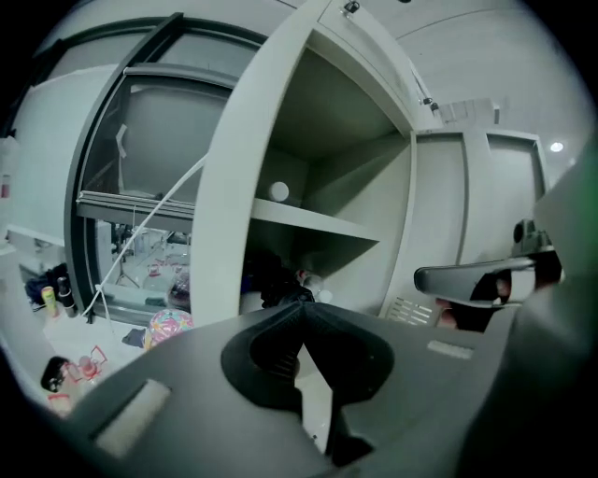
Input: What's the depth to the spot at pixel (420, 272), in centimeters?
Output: Close to 10.7 cm.
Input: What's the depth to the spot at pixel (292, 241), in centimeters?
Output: Close to 53.0 cm.
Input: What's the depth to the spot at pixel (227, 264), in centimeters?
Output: Close to 7.4 cm.
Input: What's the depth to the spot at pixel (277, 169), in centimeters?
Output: Close to 44.7 cm.
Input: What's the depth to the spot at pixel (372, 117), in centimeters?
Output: Close to 21.4 cm.
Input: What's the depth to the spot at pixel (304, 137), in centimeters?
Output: Close to 34.4 cm.
